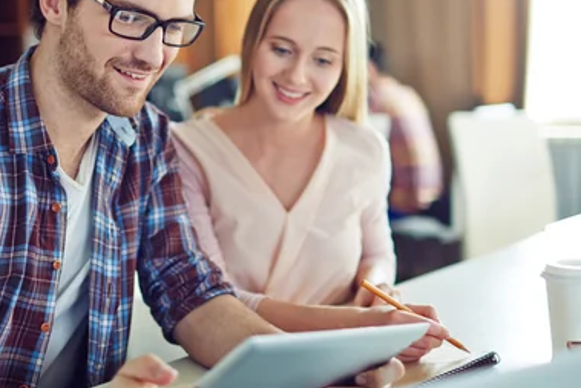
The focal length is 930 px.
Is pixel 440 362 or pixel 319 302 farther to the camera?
pixel 319 302

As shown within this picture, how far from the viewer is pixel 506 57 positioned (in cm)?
475

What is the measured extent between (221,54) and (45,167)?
4703mm

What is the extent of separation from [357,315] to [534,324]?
26cm

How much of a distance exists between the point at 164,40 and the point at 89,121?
164mm

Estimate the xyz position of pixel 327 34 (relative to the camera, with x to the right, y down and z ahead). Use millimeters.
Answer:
(71, -310, 1809)

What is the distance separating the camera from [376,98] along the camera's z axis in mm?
4085

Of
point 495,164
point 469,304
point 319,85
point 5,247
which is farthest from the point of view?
point 495,164

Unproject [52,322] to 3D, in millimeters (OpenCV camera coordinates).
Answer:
(-336, 182, 1320)

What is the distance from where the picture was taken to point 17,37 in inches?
240

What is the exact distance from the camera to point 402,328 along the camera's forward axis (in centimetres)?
85

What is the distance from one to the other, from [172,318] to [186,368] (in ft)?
0.41

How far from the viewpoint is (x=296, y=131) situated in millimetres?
1883

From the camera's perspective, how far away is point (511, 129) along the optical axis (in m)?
3.06

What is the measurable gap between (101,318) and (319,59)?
712 millimetres

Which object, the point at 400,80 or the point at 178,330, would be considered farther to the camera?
the point at 400,80

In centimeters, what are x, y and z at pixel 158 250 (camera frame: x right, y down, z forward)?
(-21, 9, 145)

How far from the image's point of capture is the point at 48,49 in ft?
4.47

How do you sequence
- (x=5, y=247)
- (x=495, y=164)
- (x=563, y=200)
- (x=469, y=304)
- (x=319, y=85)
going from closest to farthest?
(x=5, y=247)
(x=469, y=304)
(x=319, y=85)
(x=495, y=164)
(x=563, y=200)

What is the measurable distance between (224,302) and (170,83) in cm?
304

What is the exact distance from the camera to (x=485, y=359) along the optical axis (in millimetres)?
1171

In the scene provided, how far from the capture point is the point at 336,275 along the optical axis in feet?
5.85

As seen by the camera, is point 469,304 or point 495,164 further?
point 495,164
